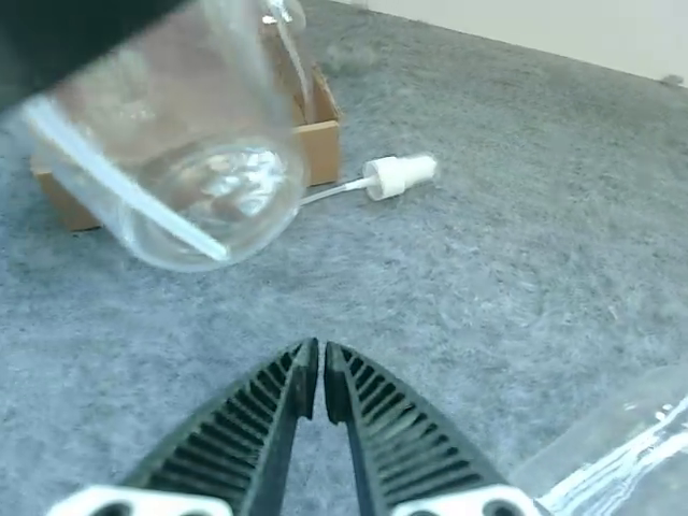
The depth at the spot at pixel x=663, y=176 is 30.3cm.
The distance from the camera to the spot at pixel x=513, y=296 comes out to 24.2cm.
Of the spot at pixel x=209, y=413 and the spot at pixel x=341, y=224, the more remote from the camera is the spot at pixel x=341, y=224.
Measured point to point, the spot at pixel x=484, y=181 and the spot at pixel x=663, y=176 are 11.4cm apart.
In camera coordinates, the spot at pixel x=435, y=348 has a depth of 22.2cm.
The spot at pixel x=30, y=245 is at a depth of 25.5cm.
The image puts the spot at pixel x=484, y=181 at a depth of 29.7cm.
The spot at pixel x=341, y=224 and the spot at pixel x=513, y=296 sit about 9.9cm from each other.
